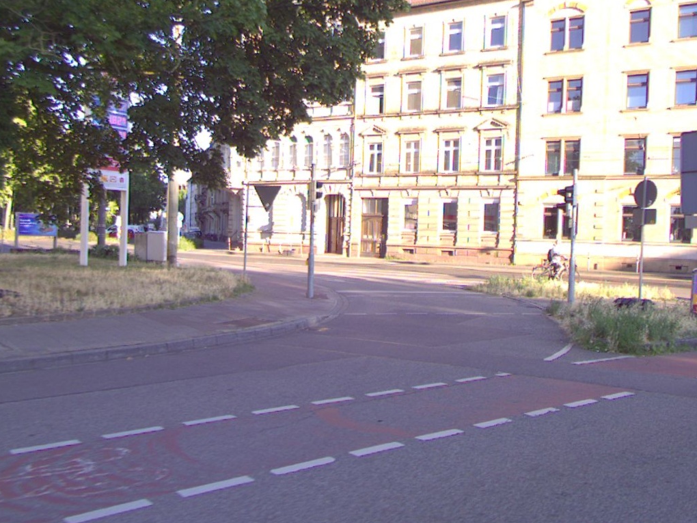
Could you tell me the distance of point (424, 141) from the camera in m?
43.0

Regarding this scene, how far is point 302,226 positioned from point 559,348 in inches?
1497

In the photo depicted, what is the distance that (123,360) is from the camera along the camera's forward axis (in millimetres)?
8691

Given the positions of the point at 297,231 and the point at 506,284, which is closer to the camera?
the point at 506,284

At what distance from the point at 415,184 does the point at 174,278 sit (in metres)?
27.7

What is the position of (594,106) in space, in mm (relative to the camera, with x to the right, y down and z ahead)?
(13536, -8219, 38156)

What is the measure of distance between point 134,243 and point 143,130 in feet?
44.5

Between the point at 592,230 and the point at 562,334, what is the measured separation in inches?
1105

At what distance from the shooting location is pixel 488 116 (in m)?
41.0

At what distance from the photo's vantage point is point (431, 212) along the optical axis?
42916mm

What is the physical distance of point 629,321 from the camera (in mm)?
11043

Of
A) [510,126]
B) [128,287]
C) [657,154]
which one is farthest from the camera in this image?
[510,126]

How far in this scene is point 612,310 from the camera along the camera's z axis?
39.0ft

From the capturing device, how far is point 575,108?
38.5m

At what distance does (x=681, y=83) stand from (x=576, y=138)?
583 cm

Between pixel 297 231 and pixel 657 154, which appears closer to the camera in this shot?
pixel 657 154

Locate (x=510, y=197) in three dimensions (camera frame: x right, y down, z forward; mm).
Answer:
(9481, -3655, 40568)

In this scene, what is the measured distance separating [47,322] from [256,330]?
3356 mm

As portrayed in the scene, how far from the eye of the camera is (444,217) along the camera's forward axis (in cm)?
4287

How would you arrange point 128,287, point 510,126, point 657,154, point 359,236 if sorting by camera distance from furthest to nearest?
point 359,236
point 510,126
point 657,154
point 128,287

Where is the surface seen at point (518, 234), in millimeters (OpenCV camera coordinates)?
(9889, -1507, 40222)

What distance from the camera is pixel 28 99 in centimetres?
1462

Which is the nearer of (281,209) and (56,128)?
(56,128)
